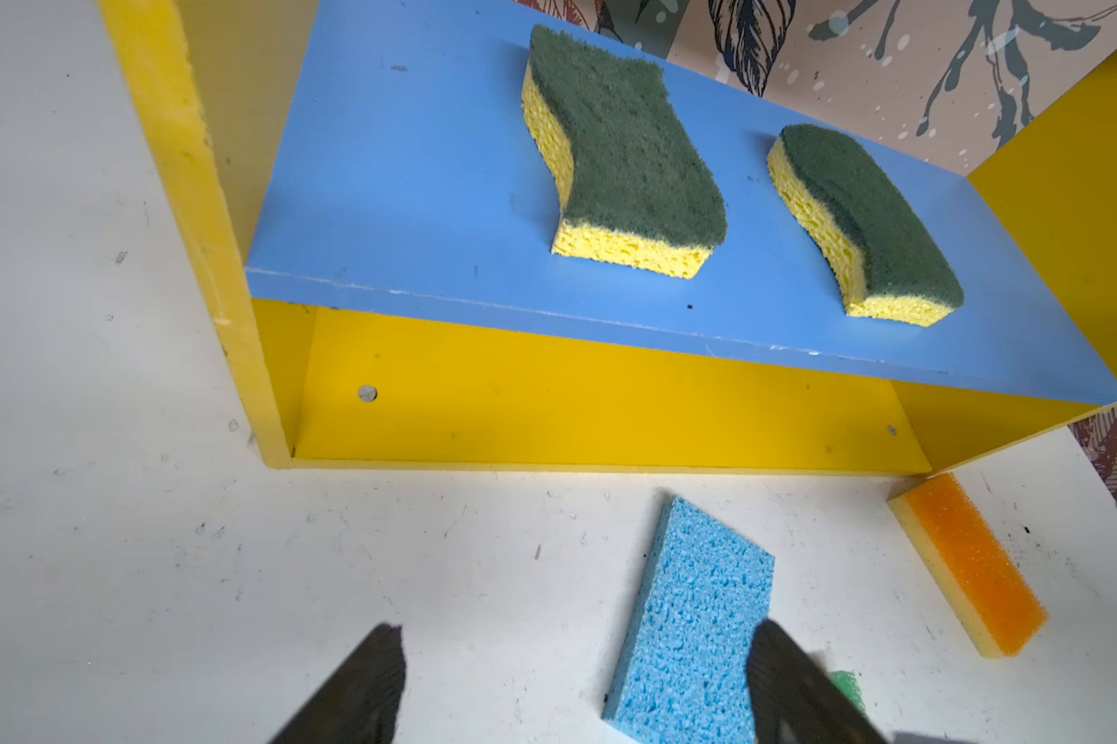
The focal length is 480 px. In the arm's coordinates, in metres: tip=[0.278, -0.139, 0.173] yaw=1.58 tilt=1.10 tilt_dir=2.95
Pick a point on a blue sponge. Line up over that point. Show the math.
Blue sponge: pixel (676, 696)
Where the gripper would land: (438, 688)
Offset right in the image: about 0.117 m
Offset up in the image: about -0.003 m
Image right, in the arm's axes = (cos(yaw), sin(yaw)) = (cos(1.58), sin(1.58)) = (-0.009, 1.000)
Image up, in the arm's axes = (-sin(yaw), cos(yaw)) = (-1.000, -0.009)
Move = offset right * image right + offset up * image up = 0.117 * (-0.009, 1.000) + (-0.003) * (-1.000, -0.009) = (0.002, 0.117) m
New position = tip + move = (0.278, -0.139) + (0.002, 0.117) = (0.280, -0.022) m
Distance to move = sqrt(0.002^2 + 0.117^2) = 0.117 m
Lined up to begin with (within 0.02 m)? 0.117 >= 0.02, so no
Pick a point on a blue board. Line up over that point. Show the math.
Blue board: pixel (408, 217)
Where the gripper would land: (438, 688)
Offset right in the image: about -0.049 m
Offset up in the image: about 0.118 m
Image right, in the arm's axes = (cos(yaw), sin(yaw)) = (cos(1.58), sin(1.58)) = (-0.009, 1.000)
Image up, in the arm's axes = (-sin(yaw), cos(yaw)) = (-1.000, -0.009)
Move = offset right * image right + offset up * image up = -0.049 * (-0.009, 1.000) + 0.118 * (-1.000, -0.009) = (-0.118, -0.050) m
New position = tip + move = (0.278, -0.139) + (-0.118, -0.050) = (0.160, -0.189) m
Distance to move = sqrt((-0.118)^2 + (-0.050)^2) = 0.128 m
Lined up to begin with (within 0.02 m)? 0.128 >= 0.02, so no
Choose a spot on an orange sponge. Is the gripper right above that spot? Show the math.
Orange sponge: pixel (1001, 614)
Where the gripper would land: (438, 688)
Offset right in the image: about 0.394 m
Offset up in the image: about 0.043 m
Image right, in the arm's axes = (cos(yaw), sin(yaw)) = (cos(1.58), sin(1.58)) = (-0.009, 1.000)
Image up, in the arm's axes = (-sin(yaw), cos(yaw)) = (-1.000, -0.009)
Move = offset right * image right + offset up * image up = 0.394 * (-0.009, 1.000) + 0.043 * (-1.000, -0.009) = (-0.047, 0.394) m
New position = tip + move = (0.278, -0.139) + (-0.047, 0.394) = (0.231, 0.255) m
Distance to move = sqrt((-0.047)^2 + 0.394^2) = 0.397 m
Lined up (within 0.02 m)? 0.397 >= 0.02, so no
